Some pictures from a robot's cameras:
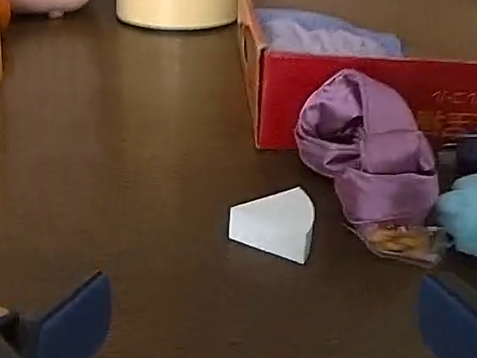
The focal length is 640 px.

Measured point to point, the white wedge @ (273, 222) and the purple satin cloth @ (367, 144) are 6 cm apart.
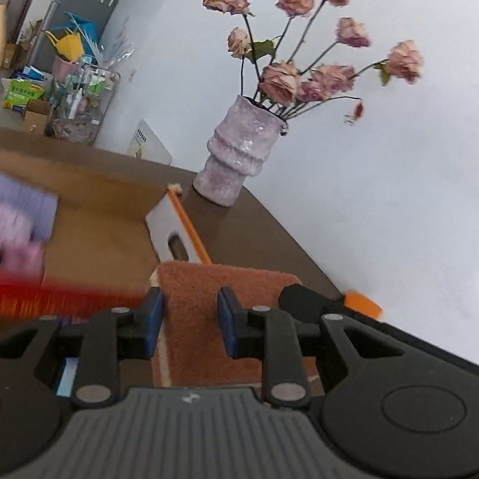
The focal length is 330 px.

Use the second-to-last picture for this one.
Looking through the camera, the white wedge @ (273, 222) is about 32 cm away.
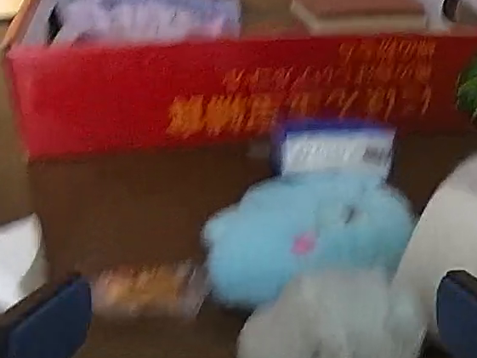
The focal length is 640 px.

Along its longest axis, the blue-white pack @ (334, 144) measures 6 cm.
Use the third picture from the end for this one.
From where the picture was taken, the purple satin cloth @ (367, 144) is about 33 cm away.
